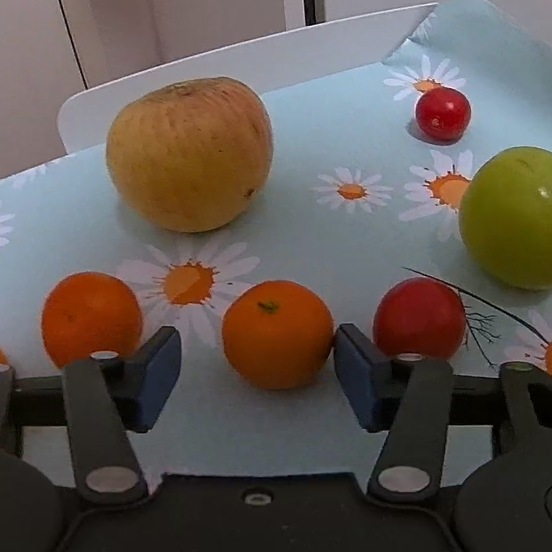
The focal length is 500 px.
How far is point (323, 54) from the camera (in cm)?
30.7
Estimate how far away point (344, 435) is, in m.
0.150
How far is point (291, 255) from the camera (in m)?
0.212
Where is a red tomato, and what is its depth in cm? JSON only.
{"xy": [421, 314], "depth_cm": 15.1}
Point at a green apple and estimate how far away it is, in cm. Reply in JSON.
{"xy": [528, 218], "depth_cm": 15.3}
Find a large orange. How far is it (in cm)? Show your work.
Position in the image: (277, 332)
Edges: (233, 302), (322, 366)
Apparent size = sqrt((322 - 233)^2 + (366 - 302)^2) = 110 px
Physical size ≈ 3.6 cm
Distance = focal length * physical size / apparent size = 500 * 3.6 / 110 = 16.4 cm
